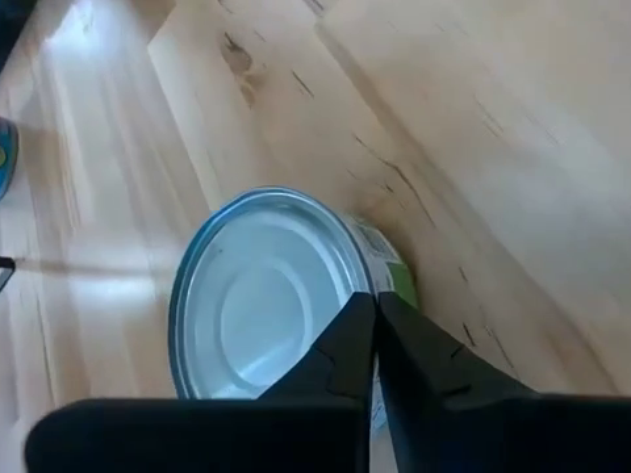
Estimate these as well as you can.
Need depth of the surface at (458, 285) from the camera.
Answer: 12.6 cm
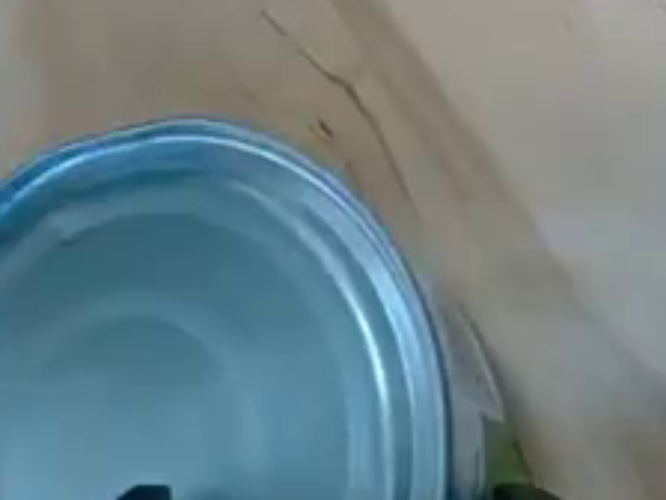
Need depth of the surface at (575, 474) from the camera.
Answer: 12.1 cm
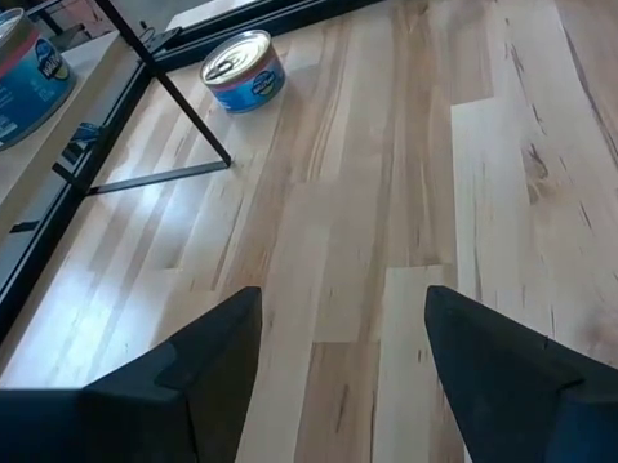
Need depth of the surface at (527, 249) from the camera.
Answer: 23.8 cm
